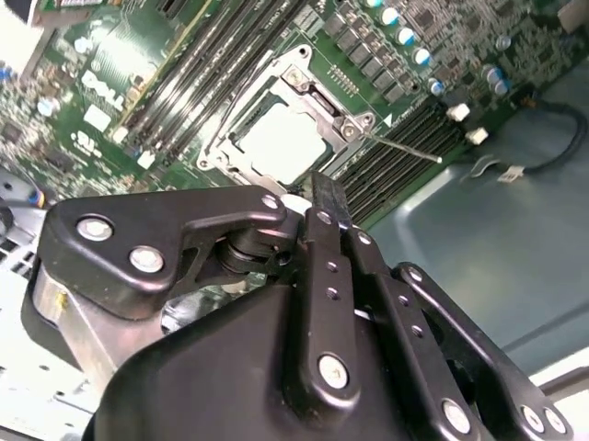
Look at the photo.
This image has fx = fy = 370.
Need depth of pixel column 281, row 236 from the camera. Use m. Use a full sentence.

In camera coordinates, pixel column 281, row 236 has a depth of 0.111 m.

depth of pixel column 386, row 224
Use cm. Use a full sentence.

The range from the camera to pixel column 386, row 224 is 25.9 cm.

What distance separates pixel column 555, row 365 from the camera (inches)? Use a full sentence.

In this image, the depth of pixel column 555, row 365 is roughly 4.7 in.

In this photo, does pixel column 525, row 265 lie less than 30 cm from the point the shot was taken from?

Yes.

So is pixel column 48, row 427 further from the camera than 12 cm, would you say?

Yes.

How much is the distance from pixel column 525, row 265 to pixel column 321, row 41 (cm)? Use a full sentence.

From pixel column 525, row 265 to pixel column 321, row 41 it is 15.5 cm.

